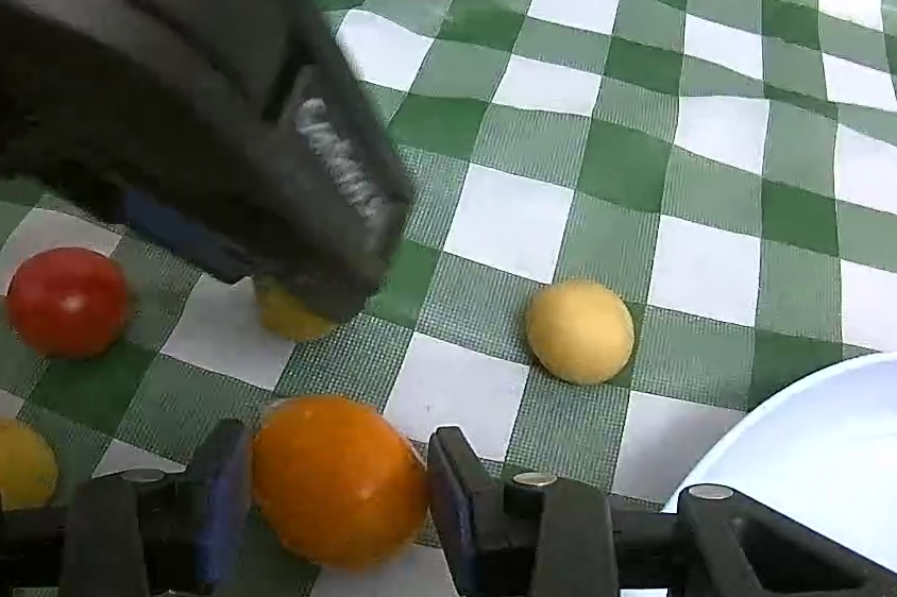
In image terms, the vertical direction the small round matte yellow fruit at (580, 333) must move to reach the orange fruit at (338, 481) is down.
the small round matte yellow fruit at (580, 333) is the destination; in depth from the camera, the orange fruit at (338, 481) goes farther
In the frame, the orange fruit at (338, 481) relative to the small round matte yellow fruit at (580, 333) is on the left.
